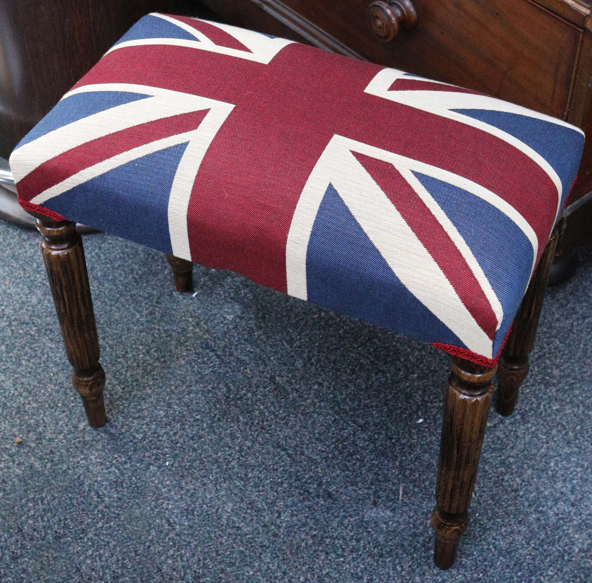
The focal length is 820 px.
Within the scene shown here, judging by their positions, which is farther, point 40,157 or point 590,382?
point 590,382

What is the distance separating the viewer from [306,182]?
0.66 metres

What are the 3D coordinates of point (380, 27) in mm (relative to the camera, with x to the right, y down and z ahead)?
(100, -312, 969)

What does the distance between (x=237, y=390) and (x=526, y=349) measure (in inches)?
13.9

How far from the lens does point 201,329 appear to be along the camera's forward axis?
1095mm

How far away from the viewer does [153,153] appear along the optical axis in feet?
2.28

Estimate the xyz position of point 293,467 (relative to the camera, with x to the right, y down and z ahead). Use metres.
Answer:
(0.00, 0.20, 0.95)

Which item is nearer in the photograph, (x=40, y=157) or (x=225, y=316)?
(x=40, y=157)

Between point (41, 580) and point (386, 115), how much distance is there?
1.93 feet

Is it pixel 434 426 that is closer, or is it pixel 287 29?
pixel 434 426

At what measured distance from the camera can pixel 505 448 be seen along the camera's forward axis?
97 centimetres

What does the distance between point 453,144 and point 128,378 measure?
1.80ft

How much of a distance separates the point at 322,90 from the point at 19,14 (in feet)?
1.71

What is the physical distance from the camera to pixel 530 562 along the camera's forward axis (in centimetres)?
87

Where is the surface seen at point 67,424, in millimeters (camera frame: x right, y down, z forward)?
(-278, 161, 995)

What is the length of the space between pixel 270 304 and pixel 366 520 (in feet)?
1.11

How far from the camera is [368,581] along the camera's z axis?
0.86 m

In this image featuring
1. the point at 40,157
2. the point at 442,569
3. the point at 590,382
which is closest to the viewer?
the point at 40,157

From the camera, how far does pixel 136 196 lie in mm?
692

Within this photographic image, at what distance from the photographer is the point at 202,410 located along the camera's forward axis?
1.01 m

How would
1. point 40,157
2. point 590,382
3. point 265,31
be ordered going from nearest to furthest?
1. point 40,157
2. point 590,382
3. point 265,31

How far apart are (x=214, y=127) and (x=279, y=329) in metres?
0.44

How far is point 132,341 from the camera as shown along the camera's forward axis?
108 cm
